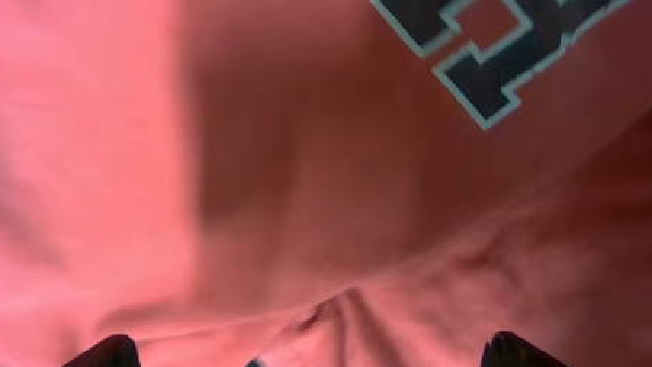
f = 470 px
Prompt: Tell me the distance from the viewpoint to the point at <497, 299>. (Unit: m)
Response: 0.127

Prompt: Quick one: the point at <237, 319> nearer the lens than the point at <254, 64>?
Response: no

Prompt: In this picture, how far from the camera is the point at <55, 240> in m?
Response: 0.121

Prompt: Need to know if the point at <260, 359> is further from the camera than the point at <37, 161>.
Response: yes

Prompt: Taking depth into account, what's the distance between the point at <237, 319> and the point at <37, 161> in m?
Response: 0.064

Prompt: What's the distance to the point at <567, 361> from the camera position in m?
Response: 0.133

